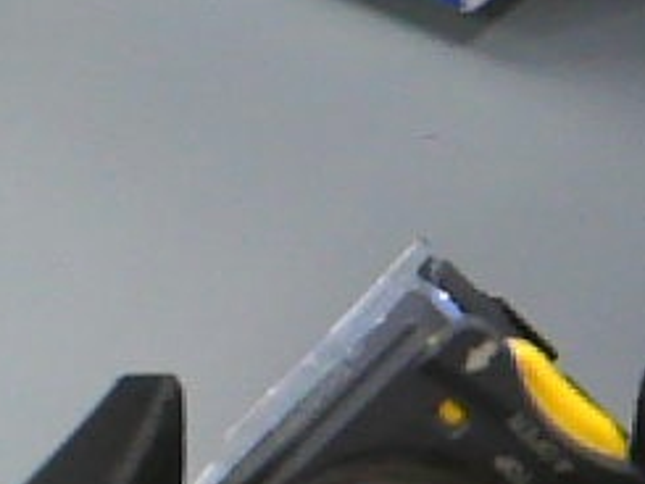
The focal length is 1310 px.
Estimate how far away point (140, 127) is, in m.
1.836
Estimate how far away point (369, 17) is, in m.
1.996
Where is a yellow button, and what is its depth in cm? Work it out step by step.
Position in the image: (583, 422)
Endpoints: (514, 356), (623, 456)
Apparent size = √((623 - 514)² + (456 - 356)²) = 148 px
True size ≈ 1.3 cm
Distance from the camera = focal length · true size / apparent size = 1310 · 1.3 / 148 = 11.5 cm
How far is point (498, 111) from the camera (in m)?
1.780
